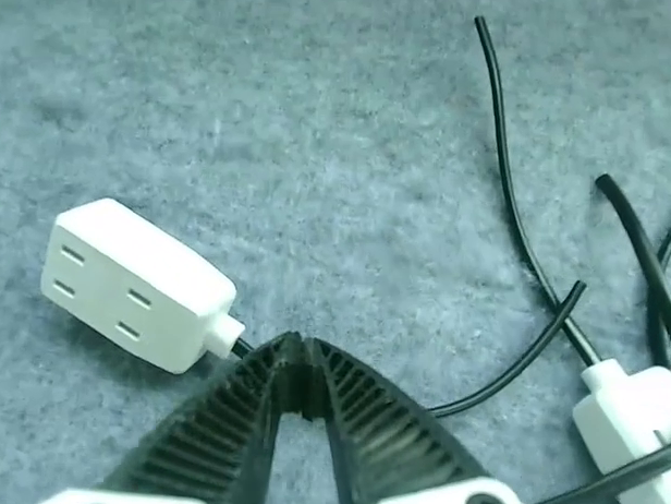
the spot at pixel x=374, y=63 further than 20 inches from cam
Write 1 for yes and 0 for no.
0
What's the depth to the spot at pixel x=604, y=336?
Roughly 6.3 inches from the viewpoint.
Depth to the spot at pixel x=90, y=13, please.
About 7.6 inches.
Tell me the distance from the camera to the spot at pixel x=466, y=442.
Looks like 5.8 inches.
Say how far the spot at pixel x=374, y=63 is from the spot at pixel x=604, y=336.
roughly 5.1 inches
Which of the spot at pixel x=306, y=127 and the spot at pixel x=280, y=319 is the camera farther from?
The spot at pixel x=306, y=127 is the more distant one.
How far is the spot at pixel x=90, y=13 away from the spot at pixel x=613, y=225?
I'd say 8.3 inches.
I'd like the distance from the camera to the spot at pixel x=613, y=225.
Roughly 6.9 inches.
